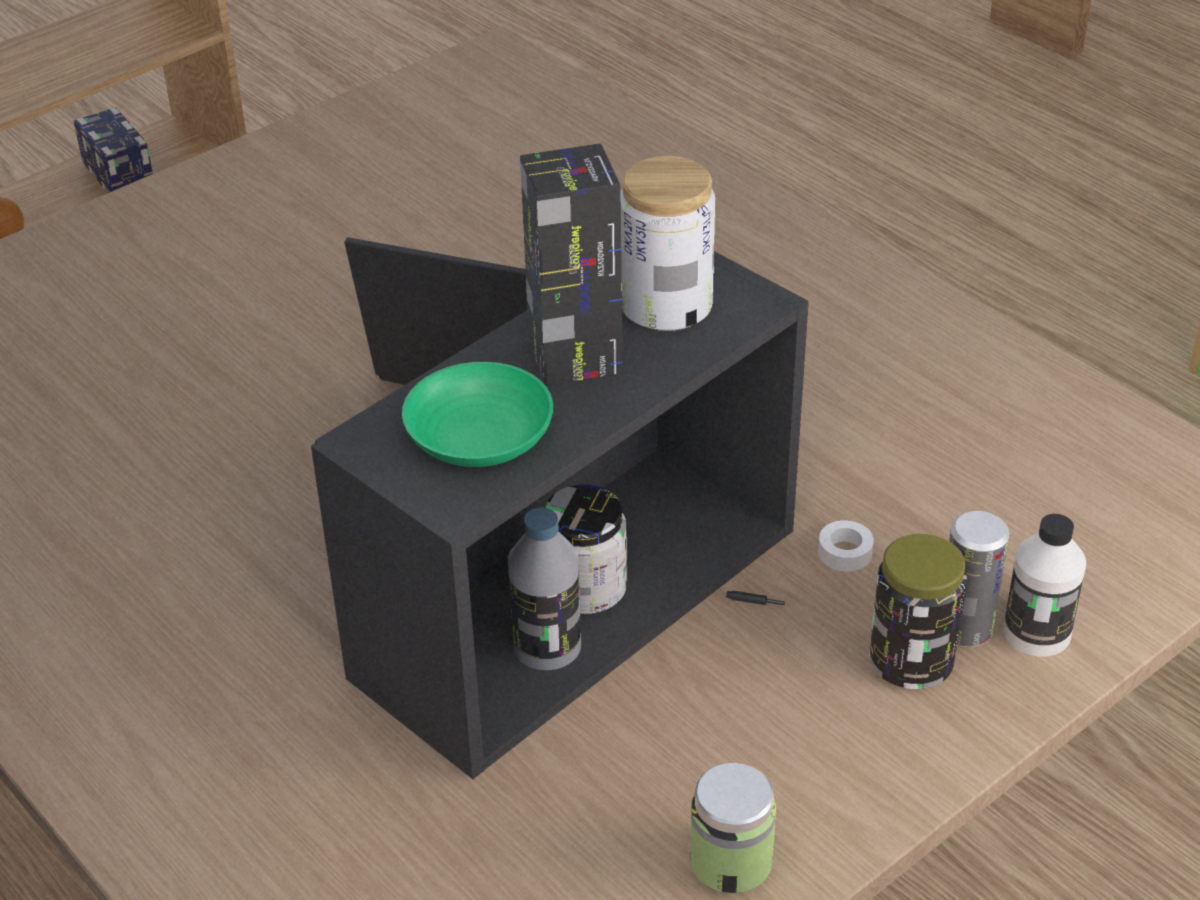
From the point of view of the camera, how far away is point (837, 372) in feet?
7.100

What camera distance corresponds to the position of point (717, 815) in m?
1.582

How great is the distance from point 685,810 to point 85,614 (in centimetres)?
62.8

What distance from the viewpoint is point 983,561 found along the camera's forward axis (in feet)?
5.801

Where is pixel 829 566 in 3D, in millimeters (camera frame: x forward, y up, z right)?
(1932, -116, 228)

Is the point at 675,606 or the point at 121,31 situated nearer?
the point at 675,606

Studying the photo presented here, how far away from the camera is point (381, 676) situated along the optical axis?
176.8cm

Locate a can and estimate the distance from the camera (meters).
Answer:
[980, 571], 1.777 meters

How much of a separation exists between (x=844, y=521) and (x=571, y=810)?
1.442 ft

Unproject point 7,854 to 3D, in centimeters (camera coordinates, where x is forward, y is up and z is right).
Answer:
(253.3, -52.6, -77.1)

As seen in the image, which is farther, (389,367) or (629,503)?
(389,367)

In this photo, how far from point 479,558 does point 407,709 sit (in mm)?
196

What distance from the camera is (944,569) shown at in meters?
1.737

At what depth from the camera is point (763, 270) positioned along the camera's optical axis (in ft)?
7.586

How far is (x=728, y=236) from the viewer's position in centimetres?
236.6

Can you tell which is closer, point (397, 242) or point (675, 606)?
point (675, 606)

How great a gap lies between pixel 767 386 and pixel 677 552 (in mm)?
195

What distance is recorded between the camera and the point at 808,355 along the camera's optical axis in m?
2.188
